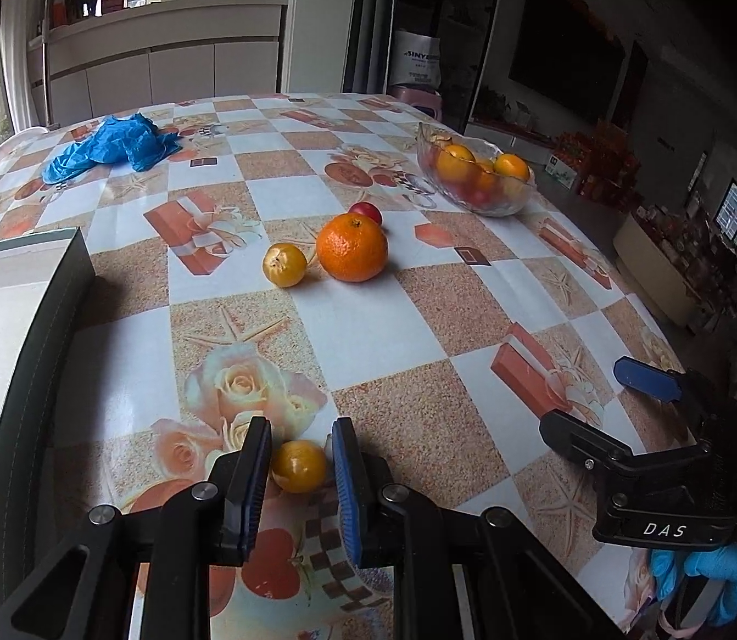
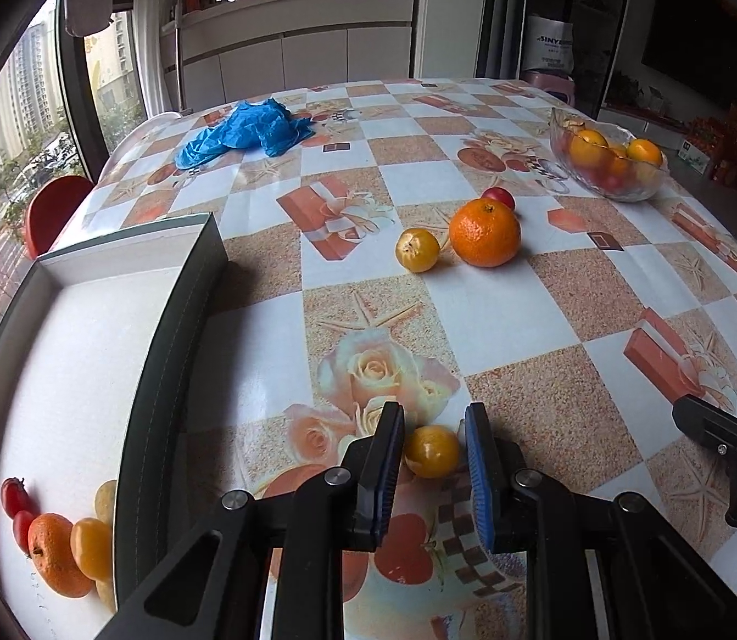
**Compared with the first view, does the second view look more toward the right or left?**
Left.

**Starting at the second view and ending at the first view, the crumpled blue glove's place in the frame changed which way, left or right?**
Left.

